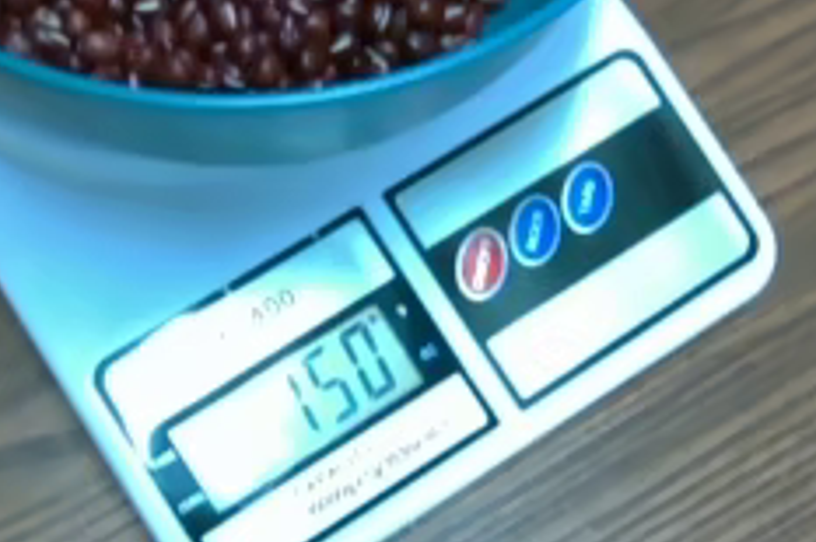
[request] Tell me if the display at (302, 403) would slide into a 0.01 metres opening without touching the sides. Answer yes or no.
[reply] no
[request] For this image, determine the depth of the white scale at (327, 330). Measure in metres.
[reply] 0.24 metres
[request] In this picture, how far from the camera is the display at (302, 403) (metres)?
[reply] 0.24 metres
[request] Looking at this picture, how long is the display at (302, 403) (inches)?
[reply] 2 inches
